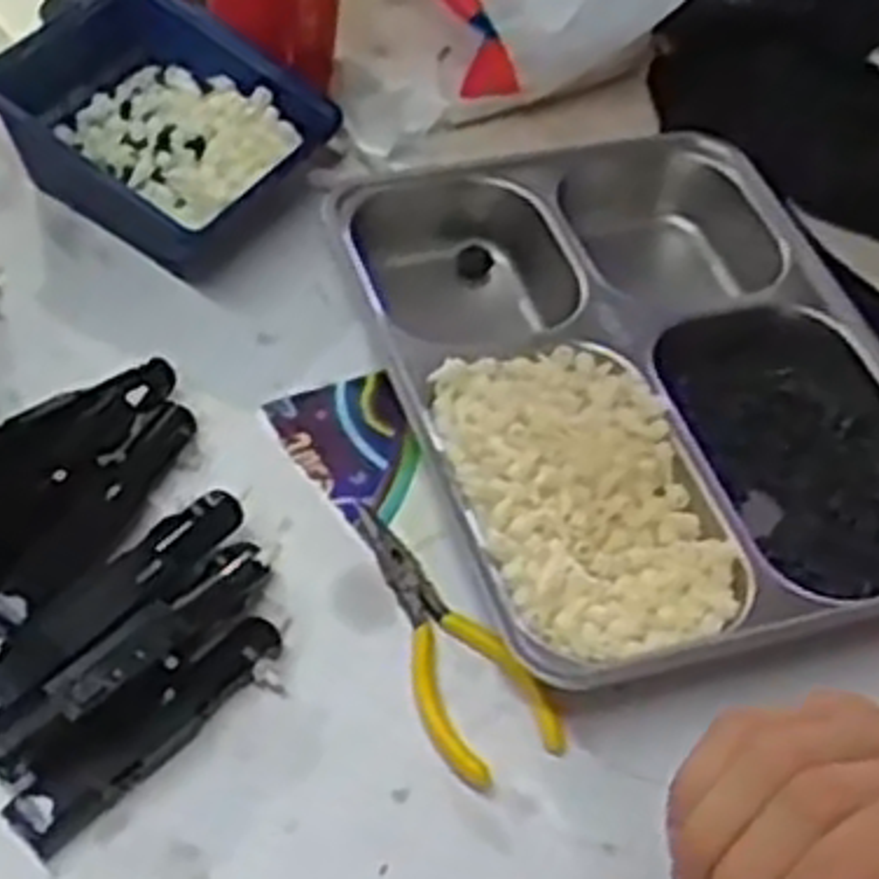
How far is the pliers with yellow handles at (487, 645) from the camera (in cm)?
54.5
